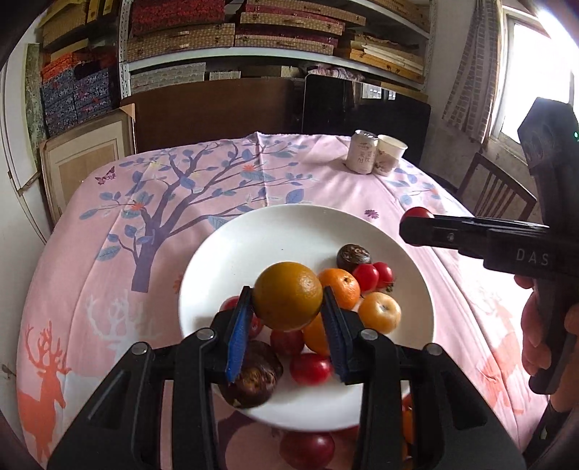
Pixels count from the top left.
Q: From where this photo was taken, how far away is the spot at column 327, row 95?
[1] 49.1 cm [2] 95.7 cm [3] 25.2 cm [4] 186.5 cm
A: 2
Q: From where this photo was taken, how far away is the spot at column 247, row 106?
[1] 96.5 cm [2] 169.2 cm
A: 1
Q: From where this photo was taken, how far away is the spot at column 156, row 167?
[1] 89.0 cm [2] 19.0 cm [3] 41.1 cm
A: 3
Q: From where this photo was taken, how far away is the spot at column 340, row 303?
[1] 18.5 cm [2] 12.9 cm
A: 1
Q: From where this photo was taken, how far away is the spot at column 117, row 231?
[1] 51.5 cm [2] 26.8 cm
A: 2
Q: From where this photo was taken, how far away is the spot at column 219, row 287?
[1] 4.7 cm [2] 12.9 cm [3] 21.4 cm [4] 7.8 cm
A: 3
